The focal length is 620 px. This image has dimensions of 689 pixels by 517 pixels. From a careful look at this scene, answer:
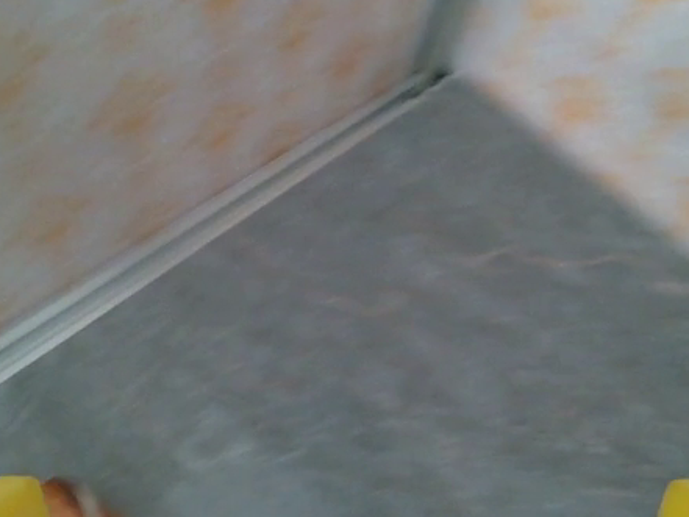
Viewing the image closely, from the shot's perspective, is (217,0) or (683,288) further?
(683,288)

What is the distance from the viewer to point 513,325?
1.509 feet

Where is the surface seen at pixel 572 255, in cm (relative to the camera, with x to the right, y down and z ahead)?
(18.9, -0.2, 50.8)

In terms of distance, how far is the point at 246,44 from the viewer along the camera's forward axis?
426mm

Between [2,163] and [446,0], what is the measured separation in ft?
1.328

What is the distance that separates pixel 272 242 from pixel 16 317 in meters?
0.187

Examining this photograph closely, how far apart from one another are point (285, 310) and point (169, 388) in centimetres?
9.5

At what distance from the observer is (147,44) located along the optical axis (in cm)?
35.9

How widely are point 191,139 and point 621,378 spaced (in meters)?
0.363

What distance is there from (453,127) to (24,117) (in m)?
0.362

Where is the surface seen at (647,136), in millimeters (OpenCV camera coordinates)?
(260, -104, 529)

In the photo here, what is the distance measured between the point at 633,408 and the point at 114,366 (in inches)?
14.27

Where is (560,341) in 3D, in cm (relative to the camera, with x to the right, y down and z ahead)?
(16.2, 6.3, 46.0)

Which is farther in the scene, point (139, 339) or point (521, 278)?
point (521, 278)

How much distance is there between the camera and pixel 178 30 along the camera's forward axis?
1.215 feet

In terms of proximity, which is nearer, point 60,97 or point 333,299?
point 60,97

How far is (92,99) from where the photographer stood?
0.356m

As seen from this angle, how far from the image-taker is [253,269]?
1.461 feet

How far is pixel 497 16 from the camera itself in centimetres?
56.9

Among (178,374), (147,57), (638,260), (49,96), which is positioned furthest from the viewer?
(638,260)

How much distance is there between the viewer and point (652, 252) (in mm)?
526

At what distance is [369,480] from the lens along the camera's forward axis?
37.9 centimetres

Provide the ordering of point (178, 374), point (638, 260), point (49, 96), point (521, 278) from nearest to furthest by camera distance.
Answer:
1. point (49, 96)
2. point (178, 374)
3. point (521, 278)
4. point (638, 260)
